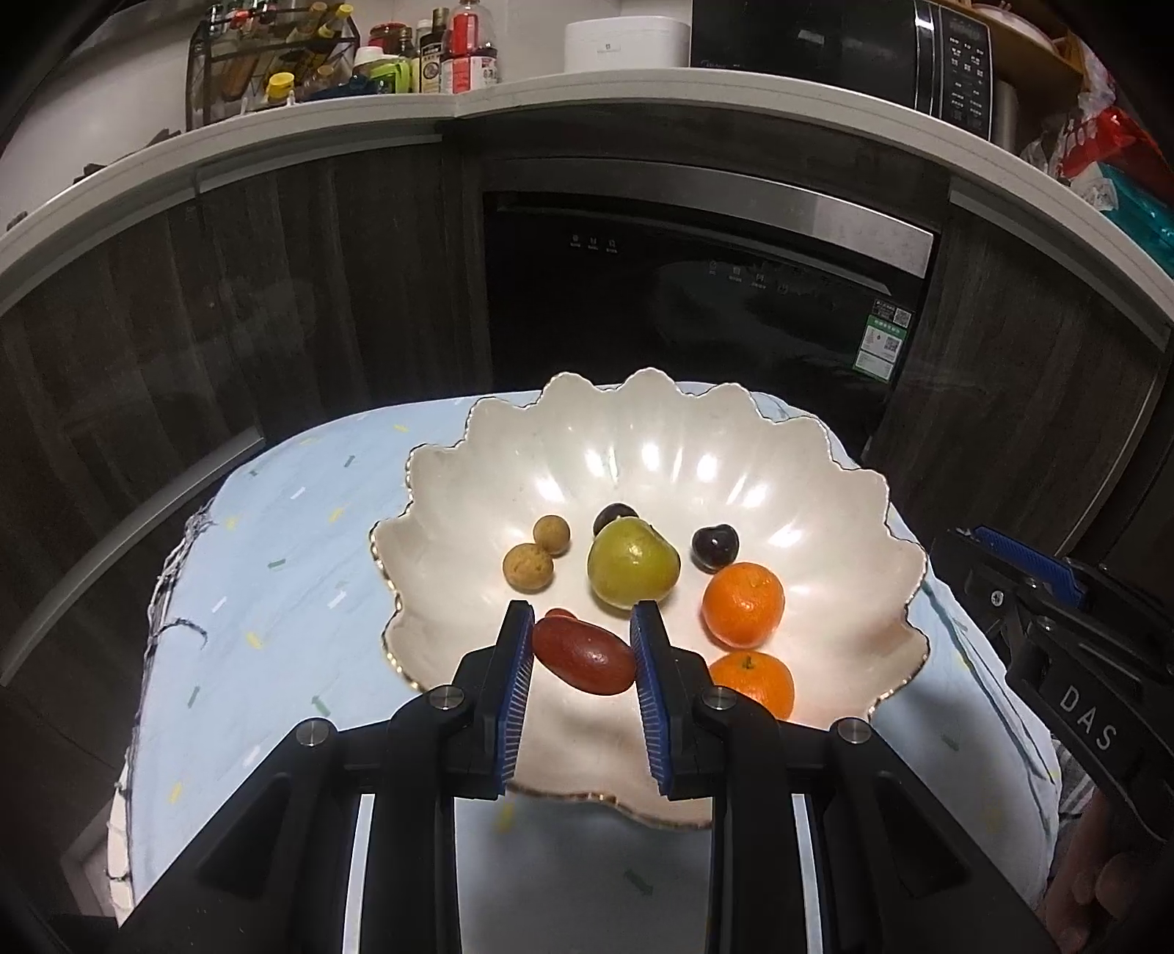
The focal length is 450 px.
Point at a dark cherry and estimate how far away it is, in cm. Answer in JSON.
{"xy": [715, 544], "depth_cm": 25.1}
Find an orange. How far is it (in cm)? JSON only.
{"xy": [743, 601], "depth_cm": 20.8}
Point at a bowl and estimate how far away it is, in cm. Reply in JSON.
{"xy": [690, 461], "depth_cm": 31.0}
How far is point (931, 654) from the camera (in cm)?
20.9
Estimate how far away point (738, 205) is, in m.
0.377
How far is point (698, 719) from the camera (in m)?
0.073
